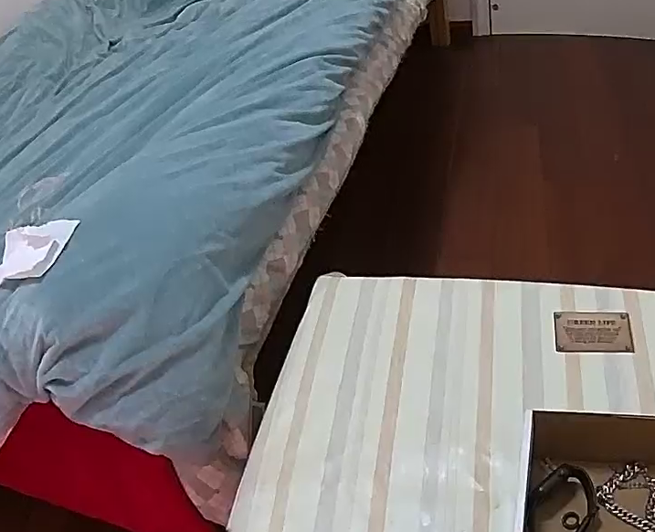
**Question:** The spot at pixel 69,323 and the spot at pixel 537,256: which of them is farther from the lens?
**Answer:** The spot at pixel 537,256.

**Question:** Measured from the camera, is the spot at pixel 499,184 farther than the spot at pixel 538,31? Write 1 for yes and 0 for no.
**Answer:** 0

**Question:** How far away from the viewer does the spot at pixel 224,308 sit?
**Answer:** 0.55 m.

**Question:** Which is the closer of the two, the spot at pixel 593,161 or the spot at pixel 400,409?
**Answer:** The spot at pixel 400,409.

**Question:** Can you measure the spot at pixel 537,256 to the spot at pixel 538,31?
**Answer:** 1.52 m.

